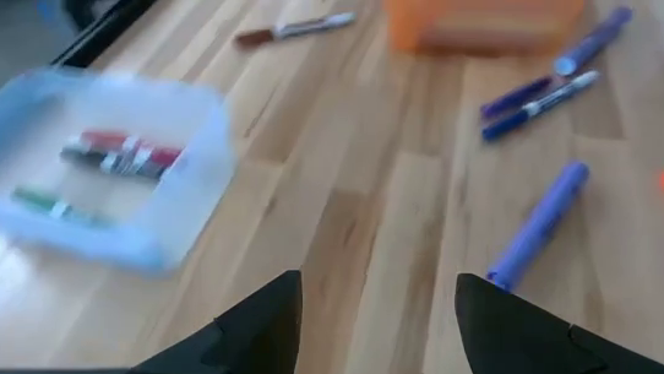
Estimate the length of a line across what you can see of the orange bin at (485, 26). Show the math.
Real span ≈ 17.0 cm
Opposite edges: (390, 27), (572, 27)
Span in the image = 572 - 390 = 182 px
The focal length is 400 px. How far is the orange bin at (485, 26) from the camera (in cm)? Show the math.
Depth = focal length · real span / span in the image = 400 · 17.0 / 182 = 37.4 cm
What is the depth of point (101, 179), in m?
0.33
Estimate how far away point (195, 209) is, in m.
0.28
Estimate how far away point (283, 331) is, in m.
0.08
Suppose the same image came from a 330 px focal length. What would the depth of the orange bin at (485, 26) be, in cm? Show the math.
Depth = focal length · real span / span in the image = 330 · 17.0 / 182 = 30.8 cm
